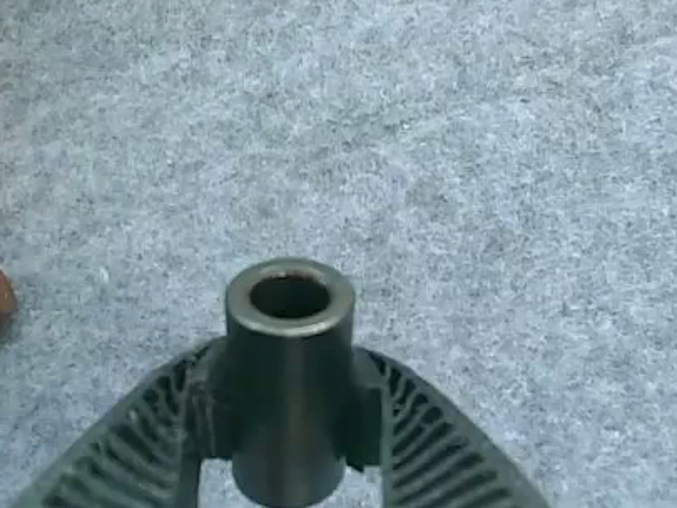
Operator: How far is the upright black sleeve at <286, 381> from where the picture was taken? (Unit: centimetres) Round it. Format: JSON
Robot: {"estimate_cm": 11}
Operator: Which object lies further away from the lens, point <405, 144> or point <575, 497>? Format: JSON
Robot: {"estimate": "point <405, 144>"}
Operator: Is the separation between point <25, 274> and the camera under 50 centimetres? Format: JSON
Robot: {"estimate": true}
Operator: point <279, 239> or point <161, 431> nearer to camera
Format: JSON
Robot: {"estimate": "point <161, 431>"}
